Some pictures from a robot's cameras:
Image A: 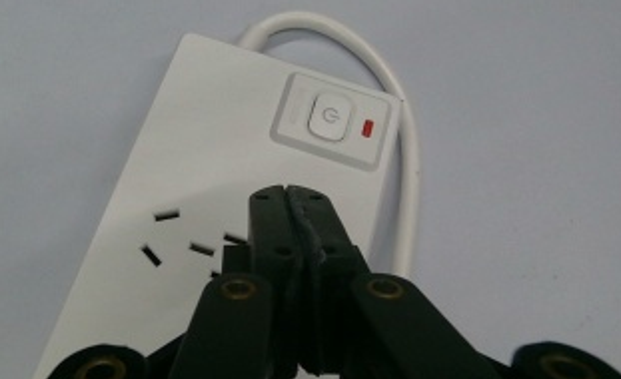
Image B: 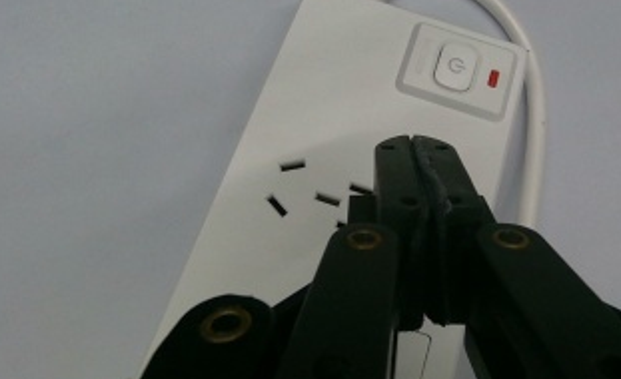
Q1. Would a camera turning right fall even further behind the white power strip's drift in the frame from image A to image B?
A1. No

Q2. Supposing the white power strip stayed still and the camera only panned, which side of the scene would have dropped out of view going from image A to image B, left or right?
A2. Right

